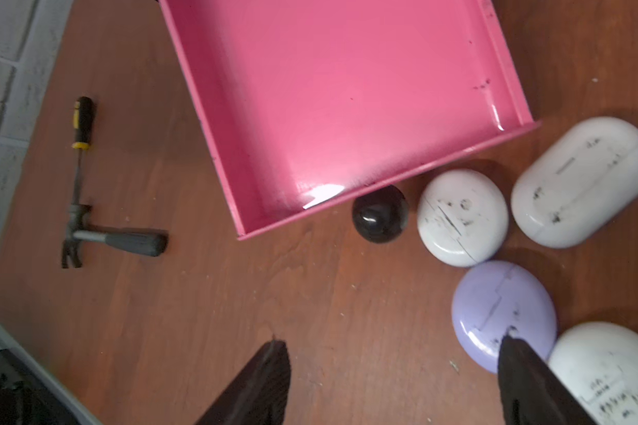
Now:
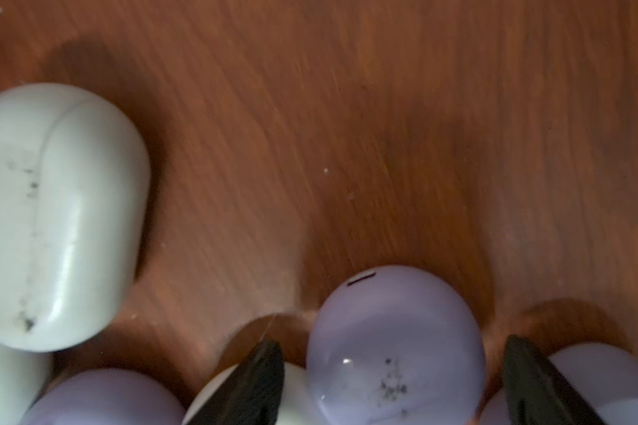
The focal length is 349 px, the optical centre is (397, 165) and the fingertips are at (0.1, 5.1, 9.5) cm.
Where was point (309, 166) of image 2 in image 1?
out of view
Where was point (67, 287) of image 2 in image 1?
[587, 215]
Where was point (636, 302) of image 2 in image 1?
out of view
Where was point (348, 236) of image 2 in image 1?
out of view
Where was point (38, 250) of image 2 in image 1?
[591, 190]
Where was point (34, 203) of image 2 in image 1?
[607, 169]
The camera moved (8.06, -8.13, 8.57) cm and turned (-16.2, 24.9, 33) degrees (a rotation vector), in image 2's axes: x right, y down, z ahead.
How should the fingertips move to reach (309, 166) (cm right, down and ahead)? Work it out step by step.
Same point in image 1: out of view, so can't triangulate
Depth by eye ≈ 10.0 cm
Right of the camera = (x − centre x) × depth ÷ focal length = (309 − 397) × 10.0 ÷ 349 = -2.5 cm
Down from the camera = (y − centre y) × depth ÷ focal length = (166 − 165) × 10.0 ÷ 349 = 0.0 cm
Offset = (right, down, depth) − fingertips = (-2.5, 0.0, 10.0) − (0.1, 5.1, 9.5) = (-2.6, -5.1, 0.5) cm
Between the fingers? no
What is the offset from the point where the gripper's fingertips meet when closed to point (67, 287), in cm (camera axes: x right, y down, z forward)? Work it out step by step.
Same point in image 1: (587, 215)
Lens distortion: small
With the camera's turn undone = (587, 215) rotated by (16.2, -24.9, -33) degrees = (399, 58)
Disparity in x = 399 − 67 = 332 px
Pixels from centre = 399 − 397 = 2 px
Depth = (focal length × move right − pixels from centre × move ahead) ÷ disparity = (349 × 8.06 − 2 × 8.57) ÷ 332 = (2812.94 − 17.14) ÷ 332 = 2795.8 ÷ 332 = 8.4 cm
Right of the camera = (x − centre x) × depth ÷ focal length = (67 − 397) × 8.4 ÷ 349 = -7.9 cm
Down from the camera = (y − centre y) × depth ÷ focal length = (287 − 165) × 8.4 ÷ 349 = 2.9 cm
Offset = (right, down, depth) − fingertips = (-7.9, 2.9, 8.4) − (0.1, 5.1, 9.5) = (-8.0, -2.2, -1.1) cm
Between the fingers? no
